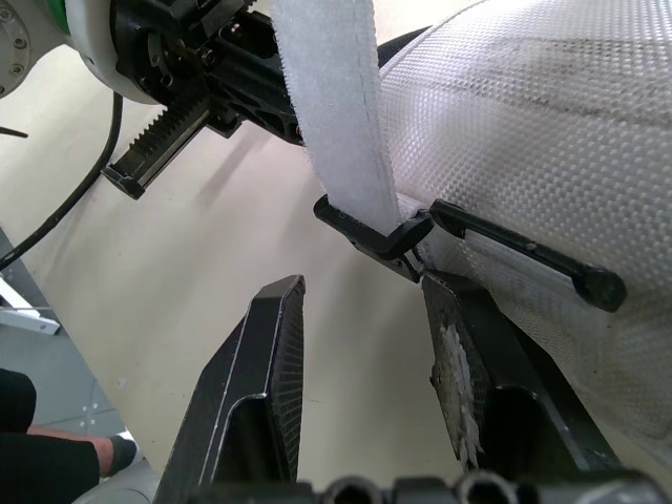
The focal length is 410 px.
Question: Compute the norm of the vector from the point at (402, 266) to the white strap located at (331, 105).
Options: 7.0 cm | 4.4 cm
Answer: 4.4 cm

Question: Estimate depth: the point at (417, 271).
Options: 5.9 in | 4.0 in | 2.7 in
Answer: 4.0 in

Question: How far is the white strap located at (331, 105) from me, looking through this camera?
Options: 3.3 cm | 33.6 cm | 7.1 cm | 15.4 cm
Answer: 7.1 cm

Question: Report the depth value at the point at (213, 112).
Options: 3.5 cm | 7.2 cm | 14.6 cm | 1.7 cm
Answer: 14.6 cm

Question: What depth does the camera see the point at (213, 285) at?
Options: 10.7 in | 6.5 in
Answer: 6.5 in

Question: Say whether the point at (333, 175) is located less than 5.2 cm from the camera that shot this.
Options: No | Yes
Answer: No

